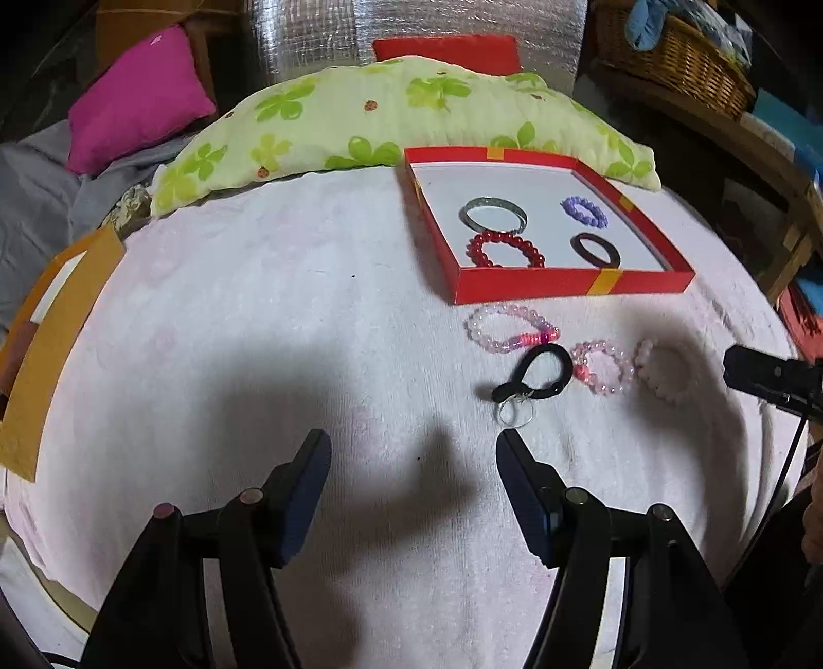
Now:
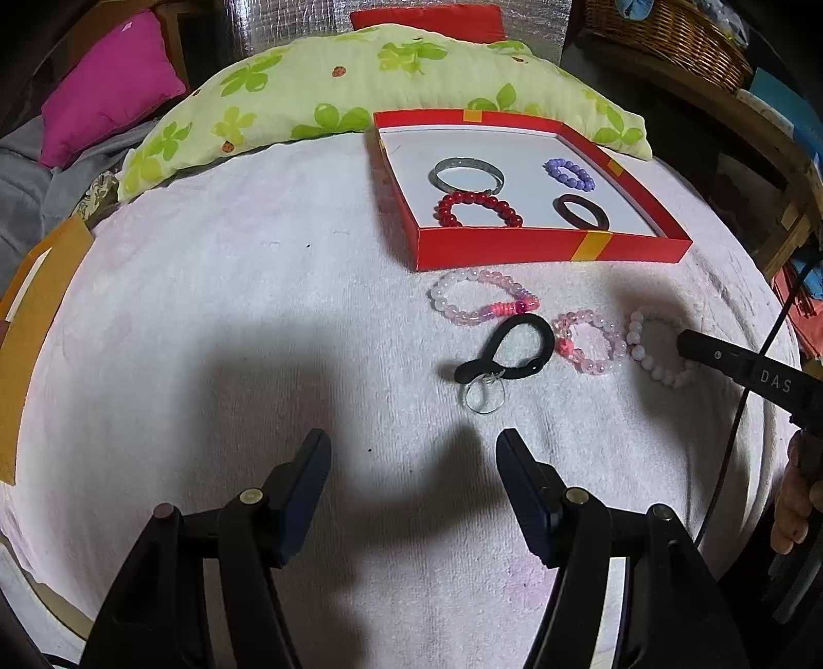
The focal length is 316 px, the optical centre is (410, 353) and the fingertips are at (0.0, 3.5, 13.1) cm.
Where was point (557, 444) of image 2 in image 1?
[575, 454]
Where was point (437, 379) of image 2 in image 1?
[475, 398]
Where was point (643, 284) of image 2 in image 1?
[651, 315]
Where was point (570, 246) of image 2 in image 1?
[586, 283]
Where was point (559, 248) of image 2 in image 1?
[577, 284]
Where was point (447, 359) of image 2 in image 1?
[483, 382]
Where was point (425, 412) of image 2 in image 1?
[465, 427]
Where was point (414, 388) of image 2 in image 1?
[455, 406]
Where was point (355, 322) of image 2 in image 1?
[402, 348]
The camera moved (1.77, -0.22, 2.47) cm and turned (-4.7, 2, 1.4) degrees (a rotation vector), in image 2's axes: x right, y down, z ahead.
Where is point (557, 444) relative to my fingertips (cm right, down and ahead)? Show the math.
Same point in image 1: (575, 454)
Lens distortion: too large to triangulate
Depth ~ 13.7 cm
Right of the camera ~ 7.1 cm
Down from the camera ~ 4.4 cm
Offset = (right, down, depth) - fingertips = (7.1, 4.4, 13.7) - (0.0, 3.5, 13.1) = (7.1, 0.9, 0.6) cm
Would closing now pinch that exact spot? no
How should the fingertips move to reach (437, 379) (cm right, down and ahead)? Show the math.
Same point in image 1: (475, 398)
Lens distortion: small
With the camera's turn undone = (475, 398) rotated by (4.7, -2, -1.4) degrees = (464, 370)
Disparity in x = 464 - 437 = 27 px
Pixels from centre = 464 - 410 = 54 px
Depth = (focal length * move right - pixels from centre * move ahead) / disparity = (316 * 1.77 - 54 * 2.47) / 27 = (559.32 - 133.38) / 27 = 425.94 / 27 = 15.8 cm
Right of the camera = (x - centre x) * depth / focal length = (437 - 410) * 15.8 / 316 = 1.4 cm
Down from the camera = (y - centre y) * depth / focal length = (379 - 353) * 15.8 / 316 = 1.3 cm
Offset = (right, down, depth) - fingertips = (1.4, 1.3, 15.8) - (0.0, 3.5, 13.1) = (1.4, -2.2, 2.7) cm
Would closing now pinch that exact spot? no
